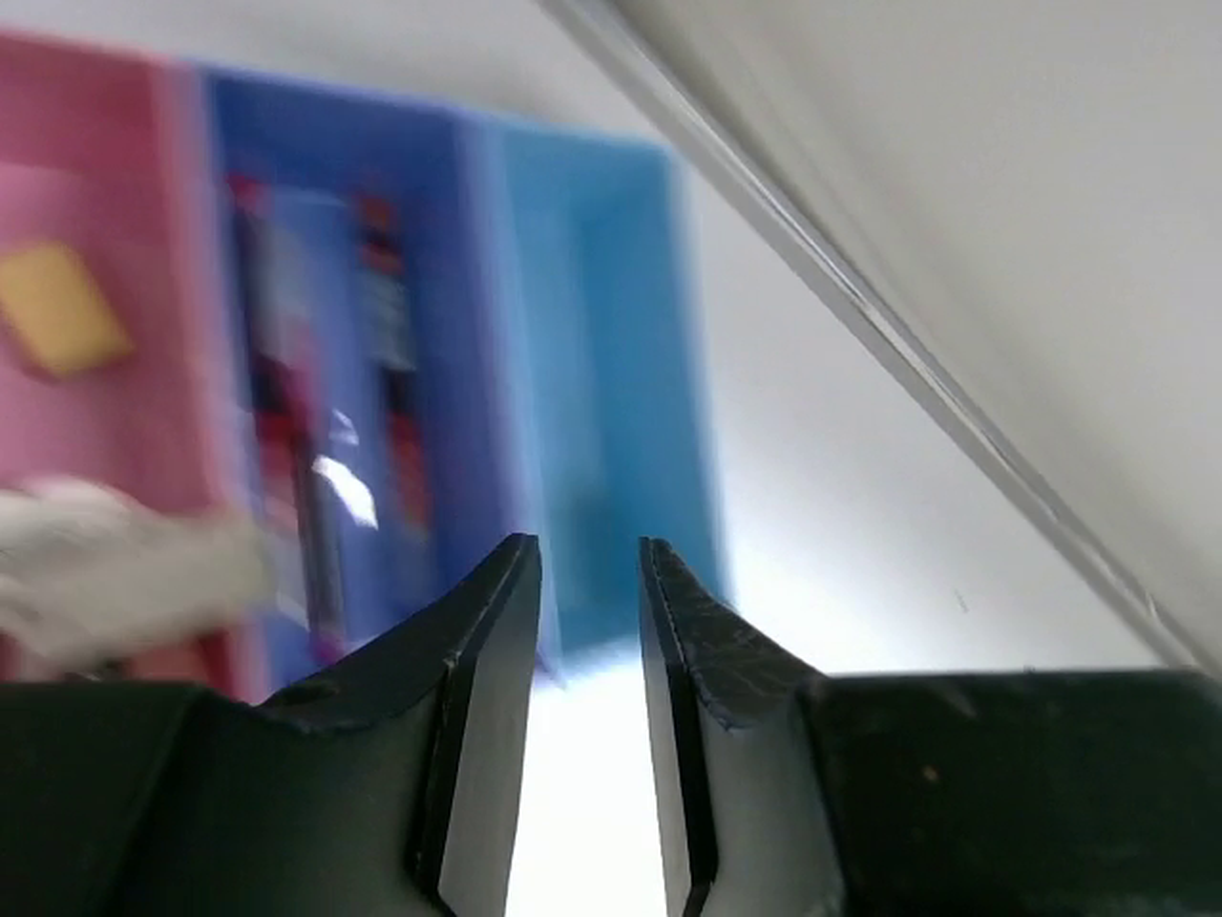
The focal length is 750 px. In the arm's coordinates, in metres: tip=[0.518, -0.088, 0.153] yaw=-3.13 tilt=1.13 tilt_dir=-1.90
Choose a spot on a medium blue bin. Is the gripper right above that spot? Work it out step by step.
Medium blue bin: pixel (600, 358)
Going straight down, the gripper lands at: (383, 560)
Error right in the image ≈ 0.083 m
Error up in the image ≈ 0.081 m
Image right, in the arm's axes = (cos(yaw), sin(yaw)) = (cos(-3.13), sin(-3.13)) = (-1.000, -0.012)
Image up, in the arm's axes = (-sin(yaw), cos(yaw)) = (0.012, -1.000)
Move = error right * image right + error up * image up = 0.083 * (-1.000, -0.012) + 0.081 * (0.012, -1.000) = (-0.082, -0.082) m
New position = tip + move = (0.518, -0.088) + (-0.082, -0.082) = (0.436, -0.170) m
Distance to move = sqrt((-0.082)^2 + (-0.082)^2) = 0.116 m
Lined up (within 0.02 m)? 0.116 >= 0.02, so no
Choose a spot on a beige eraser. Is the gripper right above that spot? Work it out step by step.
Beige eraser: pixel (65, 325)
Going straight down, the gripper lands at: (383, 560)
Error right in the image ≈ -0.092 m
Error up in the image ≈ 0.063 m
Image right, in the arm's axes = (cos(yaw), sin(yaw)) = (cos(-3.13), sin(-3.13)) = (-1.000, -0.012)
Image up, in the arm's axes = (-sin(yaw), cos(yaw)) = (0.012, -1.000)
Move = error right * image right + error up * image up = -0.092 * (-1.000, -0.012) + 0.063 * (0.012, -1.000) = (0.093, -0.062) m
New position = tip + move = (0.518, -0.088) + (0.093, -0.062) = (0.611, -0.150) m
Distance to move = sqrt(0.093^2 + (-0.062)^2) = 0.112 m
Lined up (within 0.02 m)? 0.112 >= 0.02, so no
